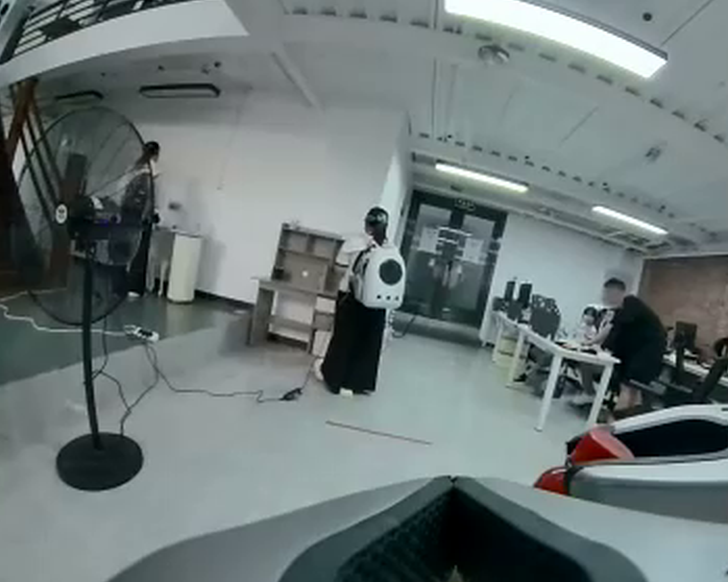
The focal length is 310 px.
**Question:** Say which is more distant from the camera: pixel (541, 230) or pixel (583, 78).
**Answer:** pixel (541, 230)

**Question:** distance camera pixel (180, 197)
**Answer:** 3.80 m

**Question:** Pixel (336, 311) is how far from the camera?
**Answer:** 2.60 m

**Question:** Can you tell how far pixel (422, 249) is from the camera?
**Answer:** 4.84 m

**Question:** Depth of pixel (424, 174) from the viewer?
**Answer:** 4.62 m

